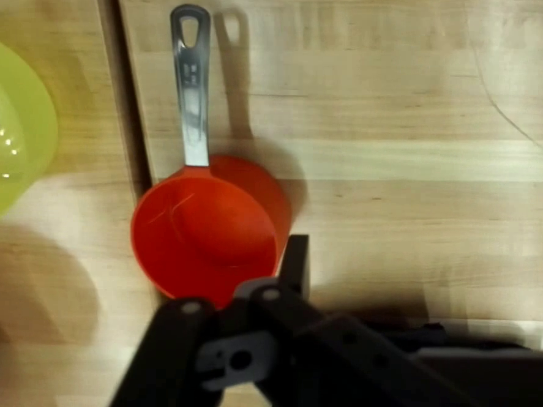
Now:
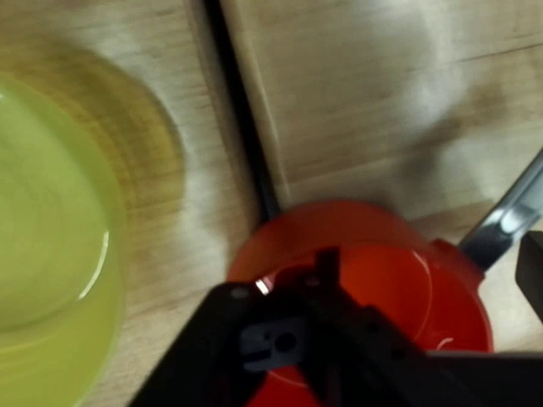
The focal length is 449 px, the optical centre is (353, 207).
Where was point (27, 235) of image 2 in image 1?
[12, 129]
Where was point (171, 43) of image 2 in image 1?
[94, 50]
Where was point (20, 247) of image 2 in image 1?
[8, 134]
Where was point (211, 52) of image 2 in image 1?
[116, 58]
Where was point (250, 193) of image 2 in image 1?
[129, 138]
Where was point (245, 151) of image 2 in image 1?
[130, 114]
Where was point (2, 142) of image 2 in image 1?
[7, 80]
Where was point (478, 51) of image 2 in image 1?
[262, 91]
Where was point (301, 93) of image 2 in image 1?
[159, 91]
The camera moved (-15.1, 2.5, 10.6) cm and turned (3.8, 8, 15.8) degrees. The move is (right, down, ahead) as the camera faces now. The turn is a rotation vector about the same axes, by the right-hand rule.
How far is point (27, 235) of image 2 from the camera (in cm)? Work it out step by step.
Same point in image 1: (12, 129)
Lens distortion: small
Without the rotation = (12, 129) rotated by (-3.8, -8, -15.8) degrees = (-103, 268)
Disparity in x = -103 - 27 = -130 px
Pixels from centre = -103 - 353 = -456 px
Depth = (focal length * move right - pixels from centre * move ahead) / disparity = (449 * (-15.1) - (-456) * 10.6) / (-130) = (-6779.9 - (-4833.6)) / (-130) = -1946.3 / (-130) = 15.0 cm
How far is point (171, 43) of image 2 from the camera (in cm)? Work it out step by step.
Same point in image 1: (94, 50)
Lens distortion: small
Without the rotation = (94, 50) rotated by (-3.8, -8, -15.8) degrees = (-25, 159)
Disparity in x = -25 - 171 = -196 px
Pixels from centre = -25 - 353 = -378 px
Depth = (focal length * move right - pixels from centre * move ahead) / disparity = (449 * (-15.1) - (-378) * 10.6) / (-196) = (-6779.9 - (-4006.8)) / (-196) = -2773.1 / (-196) = 14.1 cm
